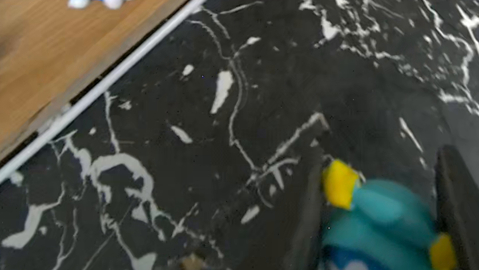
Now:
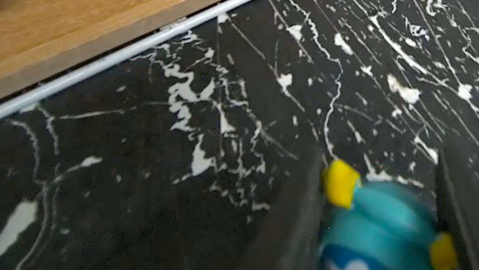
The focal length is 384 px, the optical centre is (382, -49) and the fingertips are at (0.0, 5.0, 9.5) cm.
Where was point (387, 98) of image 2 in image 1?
out of view
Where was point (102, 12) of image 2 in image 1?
out of view
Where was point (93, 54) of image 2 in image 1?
out of view
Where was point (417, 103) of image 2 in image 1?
out of view
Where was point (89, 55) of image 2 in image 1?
out of view
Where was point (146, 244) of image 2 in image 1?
[309, 87]
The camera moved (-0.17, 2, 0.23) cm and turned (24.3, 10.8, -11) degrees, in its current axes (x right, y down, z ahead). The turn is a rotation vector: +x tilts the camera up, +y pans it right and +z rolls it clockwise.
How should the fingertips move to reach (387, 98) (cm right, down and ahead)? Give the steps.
Match in image 1: out of view, so can't triangulate
Estimated depth ≈ 14.8 cm
Right of the camera ≈ 0.2 cm
Down from the camera ≈ 5.3 cm
Offset = (right, down, depth) − fingertips = (0.2, 5.3, 14.8) − (0.0, 5.0, 9.5) = (0.2, 0.3, 5.3) cm
Would the fingertips close on that exact spot? no
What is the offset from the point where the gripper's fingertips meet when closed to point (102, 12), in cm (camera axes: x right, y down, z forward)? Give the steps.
Match in image 1: out of view, so can't triangulate
Estimated depth ≈ 14.0 cm
Right of the camera = (x − centre x) × depth / focal length = (102 − 382) × 14.0 / 384 = -10.2 cm
Down from the camera = (y − centre y) × depth / focal length = (12 − (-49)) × 14.0 / 384 = 2.2 cm
Offset = (right, down, depth) − fingertips = (-10.2, 2.2, 14.0) − (0.0, 5.0, 9.5) = (-10.2, -2.8, 4.5) cm
Would the fingertips close on that exact spot? no
